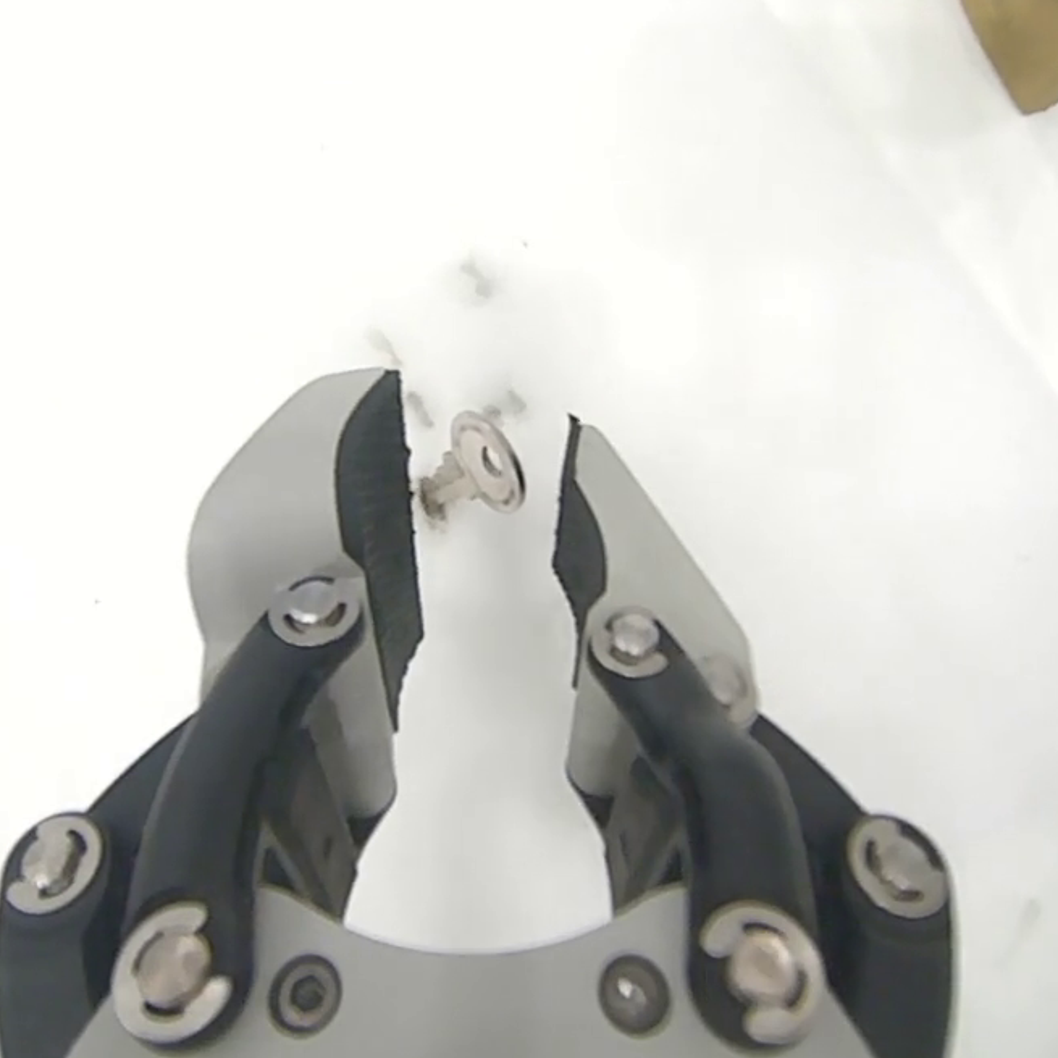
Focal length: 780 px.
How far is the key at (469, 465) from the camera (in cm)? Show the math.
Actual span: about 1.9 cm
Opposite edges: (430, 473), (517, 456)
Span in the image = sqrt((517 - 430)^2 + (473 - 456)^2) = 89 px
Distance = focal length * actual span / span in the image = 780 * 1.9 / 89 = 16.7 cm
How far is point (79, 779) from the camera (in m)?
0.177
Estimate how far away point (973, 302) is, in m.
0.146
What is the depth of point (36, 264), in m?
0.179
